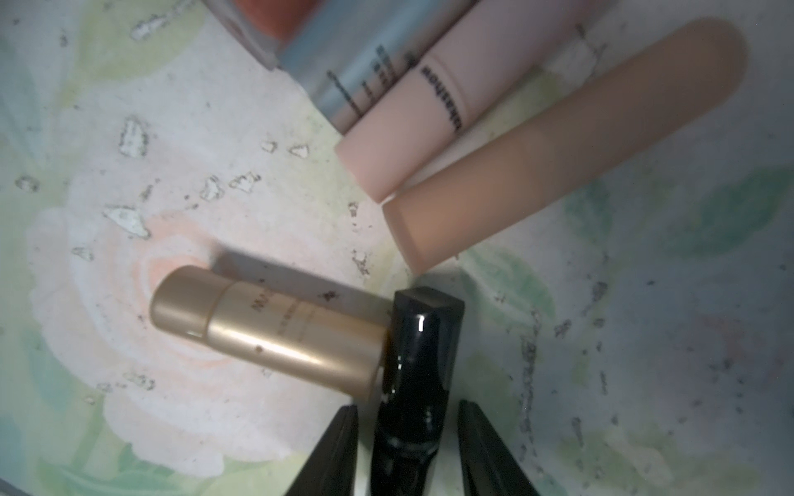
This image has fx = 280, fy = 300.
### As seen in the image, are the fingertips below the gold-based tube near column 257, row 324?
Yes.

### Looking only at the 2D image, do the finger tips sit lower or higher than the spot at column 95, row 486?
Higher.

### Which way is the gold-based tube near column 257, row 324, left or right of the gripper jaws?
Left.

